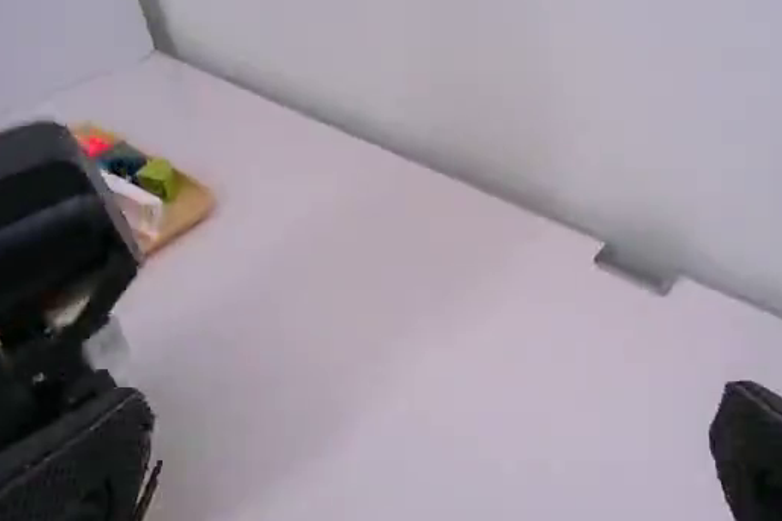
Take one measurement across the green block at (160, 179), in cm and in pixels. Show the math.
Real size ≈ 3.9 cm
Edge pixels: (145, 165), (175, 193)
Apparent size = sqrt((175 - 145)^2 + (193 - 165)^2) = 41 px
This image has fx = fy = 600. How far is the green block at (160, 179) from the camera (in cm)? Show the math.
Distance from the camera = focal length * real size / apparent size = 600 * 3.9 / 41 = 57.1 cm
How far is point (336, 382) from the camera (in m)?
0.424
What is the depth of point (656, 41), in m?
0.435
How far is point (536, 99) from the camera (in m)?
0.528
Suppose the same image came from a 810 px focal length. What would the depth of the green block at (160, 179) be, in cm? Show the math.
Distance from the camera = focal length * real size / apparent size = 810 * 3.9 / 41 = 77.0 cm
